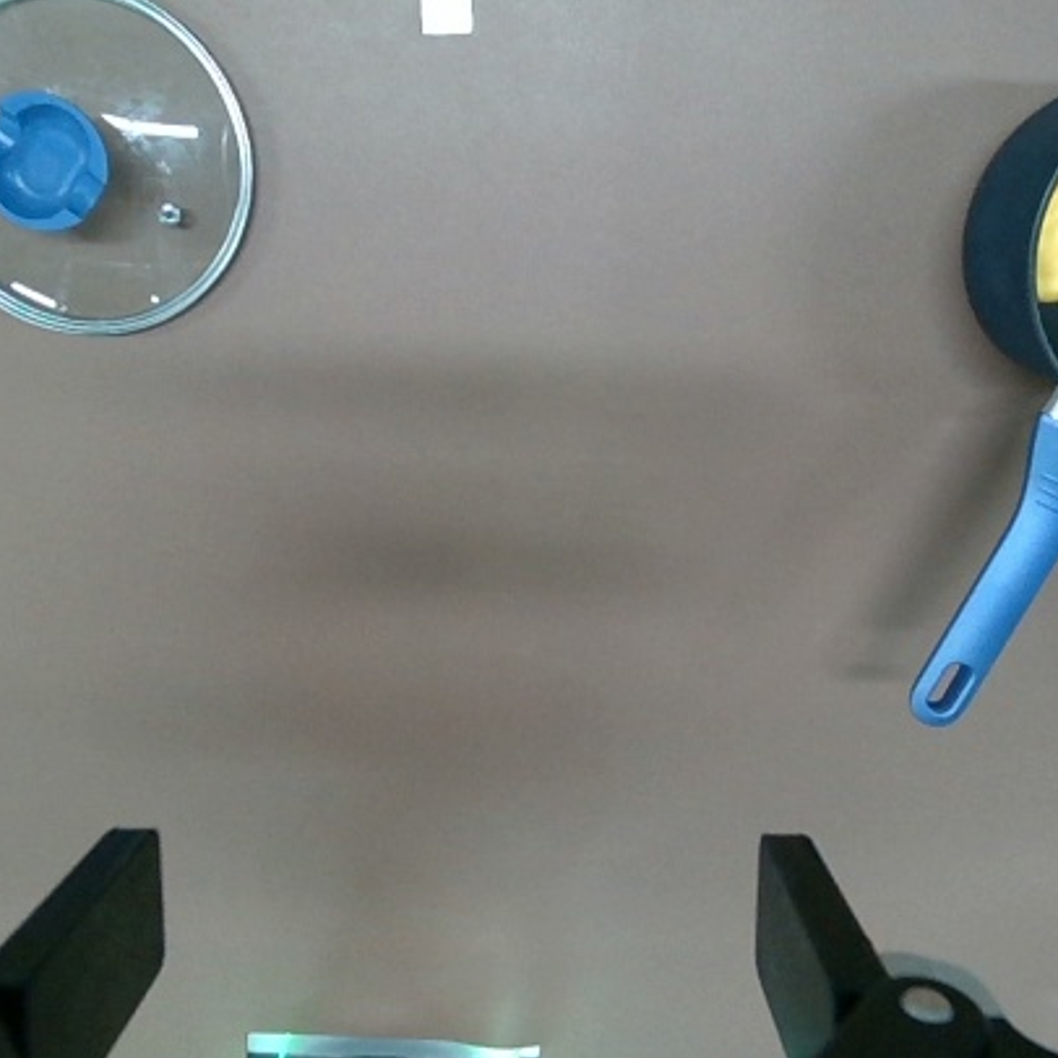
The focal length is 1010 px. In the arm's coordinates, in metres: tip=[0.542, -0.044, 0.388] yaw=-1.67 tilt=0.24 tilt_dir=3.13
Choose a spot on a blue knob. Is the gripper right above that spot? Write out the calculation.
Blue knob: at (37, 160)
Where the gripper would land: (491, 351)
Error right in the picture ≈ -0.204 m
Error up in the picture ≈ 0.104 m
Picture right, in the arm's axes = (cos(yaw), sin(yaw)) = (cos(-1.67), sin(-1.67)) = (-0.099, -0.995)
Picture up, in the arm's axes = (-sin(yaw), cos(yaw)) = (0.995, -0.099)
Move = error right × picture right + error up × picture up = -0.204 × (-0.099, -0.995) + 0.104 × (0.995, -0.099) = (0.124, 0.193) m
New position = tip + move = (0.542, -0.044) + (0.124, 0.193) = (0.666, 0.149) m
Distance to move = √(0.124² + 0.193²) = 0.229 m
Lined up (within 0.02 m)? 0.229 ≥ 0.02, so no
